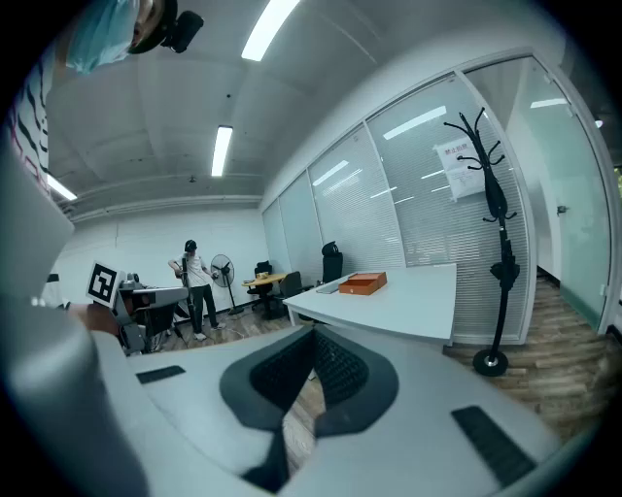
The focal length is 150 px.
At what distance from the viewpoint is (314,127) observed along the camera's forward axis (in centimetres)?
188.2

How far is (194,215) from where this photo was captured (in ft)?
9.961

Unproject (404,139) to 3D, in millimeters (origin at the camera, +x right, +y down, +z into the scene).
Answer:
(857, -1057, 1045)

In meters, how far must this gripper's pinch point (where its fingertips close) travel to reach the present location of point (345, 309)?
0.674

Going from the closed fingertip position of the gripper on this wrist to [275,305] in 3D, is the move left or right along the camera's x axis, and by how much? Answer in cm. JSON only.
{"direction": "left", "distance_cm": 85.6}

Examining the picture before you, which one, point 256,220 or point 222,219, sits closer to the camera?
point 222,219

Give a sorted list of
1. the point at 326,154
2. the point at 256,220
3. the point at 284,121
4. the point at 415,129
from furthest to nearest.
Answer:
the point at 256,220 → the point at 284,121 → the point at 326,154 → the point at 415,129

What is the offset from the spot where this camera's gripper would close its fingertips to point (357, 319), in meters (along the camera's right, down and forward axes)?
(0.192, 0.237, 0.468)

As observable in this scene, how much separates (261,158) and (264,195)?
3.232ft

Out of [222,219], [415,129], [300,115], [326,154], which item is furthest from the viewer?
[222,219]

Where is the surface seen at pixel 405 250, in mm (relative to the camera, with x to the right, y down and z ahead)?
(879, -5, 1265)

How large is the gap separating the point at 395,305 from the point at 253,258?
3.695 metres

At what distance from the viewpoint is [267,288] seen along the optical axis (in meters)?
3.167

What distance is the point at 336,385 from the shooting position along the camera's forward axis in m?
0.067

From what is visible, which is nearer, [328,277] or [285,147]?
[328,277]

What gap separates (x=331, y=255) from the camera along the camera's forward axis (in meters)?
1.791

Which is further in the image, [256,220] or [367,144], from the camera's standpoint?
[256,220]

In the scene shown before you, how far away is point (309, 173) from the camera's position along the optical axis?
2125 mm

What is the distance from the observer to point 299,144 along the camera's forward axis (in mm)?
2201

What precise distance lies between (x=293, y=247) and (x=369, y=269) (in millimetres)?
1614

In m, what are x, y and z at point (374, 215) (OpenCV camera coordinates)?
(0.643, -0.374, 1.455)

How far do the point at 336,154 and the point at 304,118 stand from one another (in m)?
1.162

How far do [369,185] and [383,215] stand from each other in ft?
1.185

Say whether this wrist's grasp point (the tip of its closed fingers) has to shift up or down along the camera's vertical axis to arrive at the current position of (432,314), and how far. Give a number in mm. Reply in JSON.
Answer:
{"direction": "down", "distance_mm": 181}

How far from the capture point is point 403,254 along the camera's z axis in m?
1.267

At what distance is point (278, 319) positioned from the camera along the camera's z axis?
2499mm

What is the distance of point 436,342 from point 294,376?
0.480 metres
